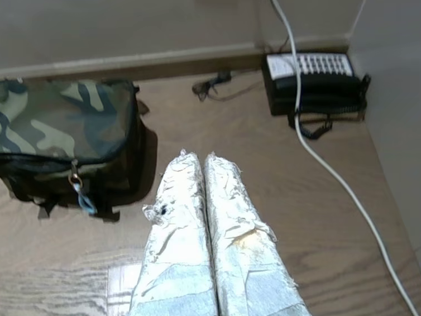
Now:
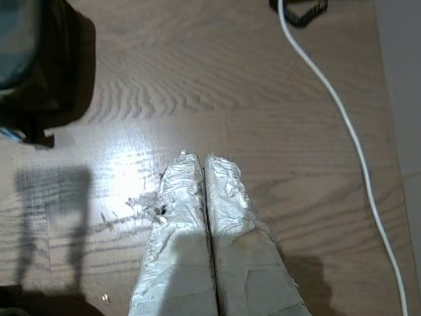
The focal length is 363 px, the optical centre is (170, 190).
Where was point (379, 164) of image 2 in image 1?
[392, 240]
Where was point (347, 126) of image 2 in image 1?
[360, 210]
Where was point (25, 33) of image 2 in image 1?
[119, 128]
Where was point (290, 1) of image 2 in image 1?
[304, 123]
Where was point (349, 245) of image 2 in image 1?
[377, 309]
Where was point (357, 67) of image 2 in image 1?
[361, 167]
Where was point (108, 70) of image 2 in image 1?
[166, 165]
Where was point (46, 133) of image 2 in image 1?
[114, 209]
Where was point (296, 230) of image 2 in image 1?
[328, 295]
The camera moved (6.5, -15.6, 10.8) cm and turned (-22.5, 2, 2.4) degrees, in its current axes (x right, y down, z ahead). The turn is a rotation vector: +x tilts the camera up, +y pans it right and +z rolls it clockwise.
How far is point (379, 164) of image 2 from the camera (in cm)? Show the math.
In image 1: (392, 240)
Lens distortion: small
Without the rotation = (392, 240) rotated by (22.5, -2, -2.4) degrees = (380, 86)
Parallax in y = 86 − 164 = -78 px
Pixels from centre = 86 − 190 = -104 px
Depth = (focal length × move down − pixels from centre × move ahead) / parallax = (363 × (-15.6) − (-104) × 10.8) / (-78) = (-5662.8 − (-1123.2)) / (-78) = -4539.6 / (-78) = 58.2 cm
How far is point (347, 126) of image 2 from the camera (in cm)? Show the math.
In image 1: (360, 210)
Lens distortion: small
Without the rotation = (360, 210) rotated by (22.5, -2, -2.4) degrees = (353, 55)
Parallax in y = 55 − 126 = -71 px
Pixels from centre = 55 − 190 = -135 px
Depth = (focal length × move down − pixels from centre × move ahead) / parallax = (363 × (-15.6) − (-135) × 10.8) / (-71) = (-5662.8 − (-1458)) / (-71) = -4204.8 / (-71) = 59.2 cm
